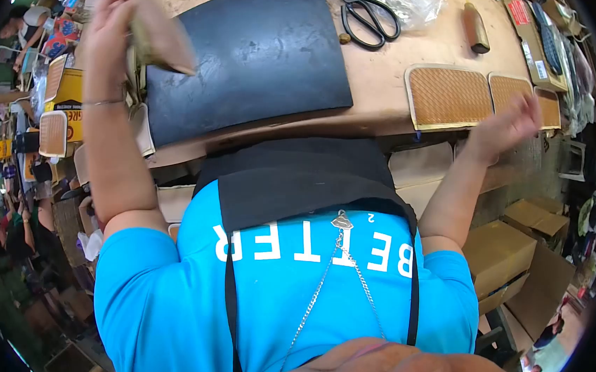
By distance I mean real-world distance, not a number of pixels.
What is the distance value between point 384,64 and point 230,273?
394 millimetres

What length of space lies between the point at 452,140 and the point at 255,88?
57.5 centimetres

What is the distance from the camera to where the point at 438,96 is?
31.9 centimetres

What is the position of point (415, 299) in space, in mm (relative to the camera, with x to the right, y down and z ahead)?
(119, 116, 173)

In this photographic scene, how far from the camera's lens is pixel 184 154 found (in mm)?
431

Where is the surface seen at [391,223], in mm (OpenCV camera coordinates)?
(106, 44, 229)

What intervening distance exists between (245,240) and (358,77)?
1.043ft

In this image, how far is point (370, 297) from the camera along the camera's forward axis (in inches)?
7.36

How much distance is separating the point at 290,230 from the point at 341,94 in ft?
0.79

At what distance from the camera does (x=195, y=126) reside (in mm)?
373

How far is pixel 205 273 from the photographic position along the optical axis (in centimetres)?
16.7

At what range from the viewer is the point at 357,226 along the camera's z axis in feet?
0.72

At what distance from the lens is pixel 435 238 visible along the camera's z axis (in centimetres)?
33.5

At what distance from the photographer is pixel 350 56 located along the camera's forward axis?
12.92 inches

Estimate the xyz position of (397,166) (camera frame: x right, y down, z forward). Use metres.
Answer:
(0.277, -0.051, 0.556)

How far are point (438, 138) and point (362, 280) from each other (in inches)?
21.49

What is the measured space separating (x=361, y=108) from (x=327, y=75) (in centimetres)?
8.1

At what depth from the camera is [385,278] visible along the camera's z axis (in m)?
0.20
